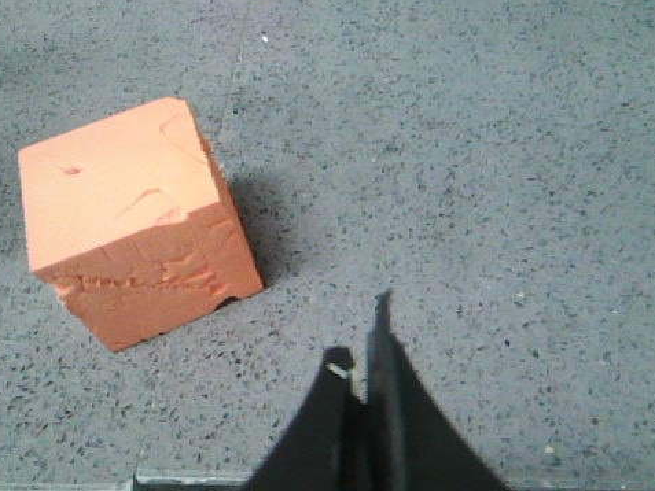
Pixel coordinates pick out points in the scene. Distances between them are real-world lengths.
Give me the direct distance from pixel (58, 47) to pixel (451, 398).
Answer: ~29.9 centimeters.
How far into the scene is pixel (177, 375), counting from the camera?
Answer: ~25.8 centimeters.
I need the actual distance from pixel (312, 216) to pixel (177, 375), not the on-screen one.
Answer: ~8.4 centimeters.
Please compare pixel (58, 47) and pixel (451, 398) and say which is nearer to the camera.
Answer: Pixel (451, 398).
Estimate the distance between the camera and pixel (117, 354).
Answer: ~26.7 centimeters.
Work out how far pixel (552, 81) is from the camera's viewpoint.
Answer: ~31.0 centimeters.
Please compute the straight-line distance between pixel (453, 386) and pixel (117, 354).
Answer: ~12.8 centimeters.
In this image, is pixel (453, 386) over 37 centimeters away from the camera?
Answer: No.
